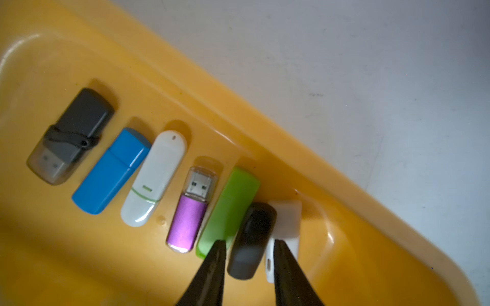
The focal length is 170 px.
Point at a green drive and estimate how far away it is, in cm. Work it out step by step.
Location: (233, 198)
Endpoints: (213, 209), (240, 223)
Apparent size = √((240 − 213)² + (223 − 209)²) = 30 px
Real size ≈ 1.8 cm
Distance from the camera = focal length × real size / apparent size = 170 × 1.8 / 30 = 10.2 cm
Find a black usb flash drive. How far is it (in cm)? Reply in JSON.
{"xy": [252, 230], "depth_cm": 10.0}
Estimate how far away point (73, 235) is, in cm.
11.2
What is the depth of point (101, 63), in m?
0.093
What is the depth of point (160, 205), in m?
0.111
